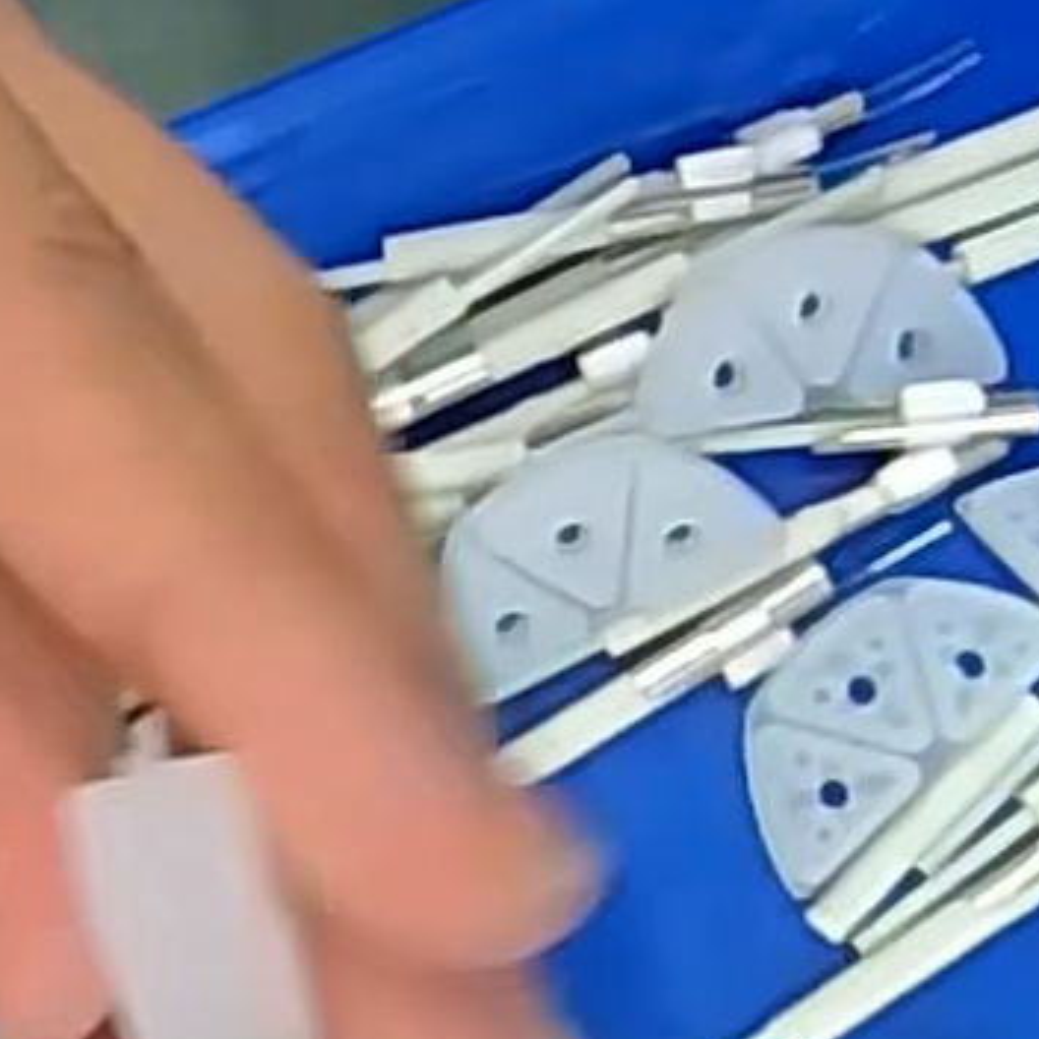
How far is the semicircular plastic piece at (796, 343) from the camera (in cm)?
24.1
